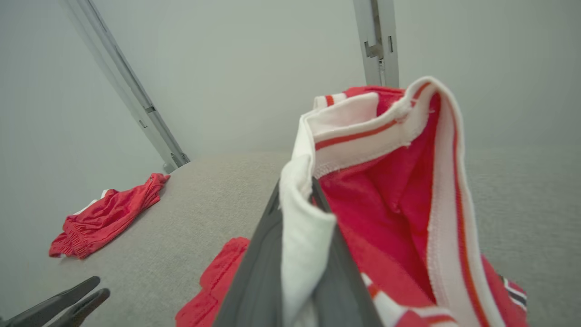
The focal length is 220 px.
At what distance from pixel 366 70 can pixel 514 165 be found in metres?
0.399

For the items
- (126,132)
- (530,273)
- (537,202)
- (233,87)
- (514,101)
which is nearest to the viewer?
(530,273)

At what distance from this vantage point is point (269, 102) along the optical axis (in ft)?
2.447

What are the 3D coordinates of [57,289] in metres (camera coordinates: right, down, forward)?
(-0.348, 0.193, 0.316)

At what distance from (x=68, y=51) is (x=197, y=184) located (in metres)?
0.771

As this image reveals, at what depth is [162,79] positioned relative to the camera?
0.915 meters

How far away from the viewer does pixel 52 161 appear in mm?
715

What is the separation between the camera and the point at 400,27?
489mm

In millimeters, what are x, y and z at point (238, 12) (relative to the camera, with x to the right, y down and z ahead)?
(-144, -422, 628)

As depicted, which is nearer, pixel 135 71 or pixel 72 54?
pixel 72 54

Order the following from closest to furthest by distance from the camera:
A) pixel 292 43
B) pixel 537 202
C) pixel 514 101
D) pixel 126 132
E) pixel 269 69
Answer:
pixel 537 202 → pixel 514 101 → pixel 292 43 → pixel 269 69 → pixel 126 132

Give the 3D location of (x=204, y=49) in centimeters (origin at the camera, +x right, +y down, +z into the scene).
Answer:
(-28.7, -37.6, 74.7)

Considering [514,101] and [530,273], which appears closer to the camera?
[530,273]

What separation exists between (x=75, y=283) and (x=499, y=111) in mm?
853

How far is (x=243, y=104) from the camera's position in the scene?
804mm

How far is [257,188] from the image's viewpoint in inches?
14.33

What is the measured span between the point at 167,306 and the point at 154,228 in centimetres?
16.3

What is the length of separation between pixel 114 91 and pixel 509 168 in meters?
1.174

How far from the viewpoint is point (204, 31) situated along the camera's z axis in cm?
70.9

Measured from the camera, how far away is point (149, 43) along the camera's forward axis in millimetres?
828

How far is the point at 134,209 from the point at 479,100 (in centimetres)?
75.6

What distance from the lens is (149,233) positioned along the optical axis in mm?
354
